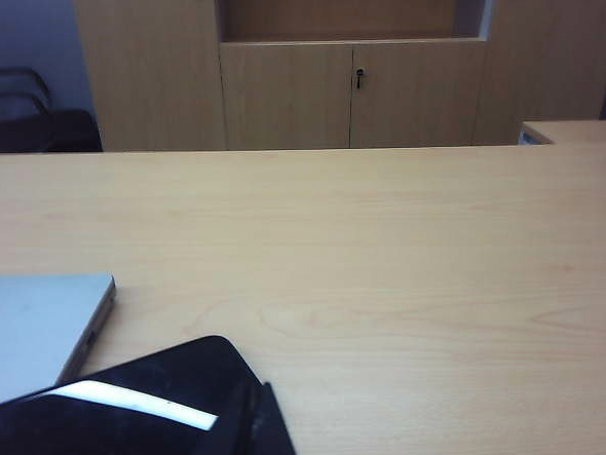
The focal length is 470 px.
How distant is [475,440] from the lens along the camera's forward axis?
27.1 centimetres

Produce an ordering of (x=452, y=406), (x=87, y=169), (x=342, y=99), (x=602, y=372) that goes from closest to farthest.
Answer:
(x=452, y=406) → (x=602, y=372) → (x=87, y=169) → (x=342, y=99)

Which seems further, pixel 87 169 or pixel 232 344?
pixel 87 169

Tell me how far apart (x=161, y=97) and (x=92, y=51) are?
0.947 feet

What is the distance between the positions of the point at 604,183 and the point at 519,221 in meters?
0.190

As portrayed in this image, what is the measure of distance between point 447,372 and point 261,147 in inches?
68.02

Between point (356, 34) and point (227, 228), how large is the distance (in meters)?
1.951

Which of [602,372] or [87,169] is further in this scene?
[87,169]

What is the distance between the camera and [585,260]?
44.4 centimetres

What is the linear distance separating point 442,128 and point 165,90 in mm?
1139

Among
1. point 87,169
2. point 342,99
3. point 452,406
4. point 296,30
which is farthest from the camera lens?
point 296,30

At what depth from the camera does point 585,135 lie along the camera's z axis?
1250 mm

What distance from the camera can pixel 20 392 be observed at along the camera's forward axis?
0.900ft

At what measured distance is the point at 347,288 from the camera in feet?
1.317

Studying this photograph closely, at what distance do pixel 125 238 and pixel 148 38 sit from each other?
1.509 meters

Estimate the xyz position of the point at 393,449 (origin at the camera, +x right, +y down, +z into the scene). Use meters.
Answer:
(0.051, 0.124, 0.265)

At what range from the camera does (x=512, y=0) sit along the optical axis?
173.3 cm

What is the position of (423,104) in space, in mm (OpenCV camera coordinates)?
(493, -503, 1906)

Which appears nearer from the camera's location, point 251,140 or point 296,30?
point 251,140

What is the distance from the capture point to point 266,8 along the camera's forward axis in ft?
6.947

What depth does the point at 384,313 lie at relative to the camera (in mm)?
372

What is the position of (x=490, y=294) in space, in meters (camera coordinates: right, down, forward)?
(0.158, 0.056, 0.396)

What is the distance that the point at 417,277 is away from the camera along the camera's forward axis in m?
0.416
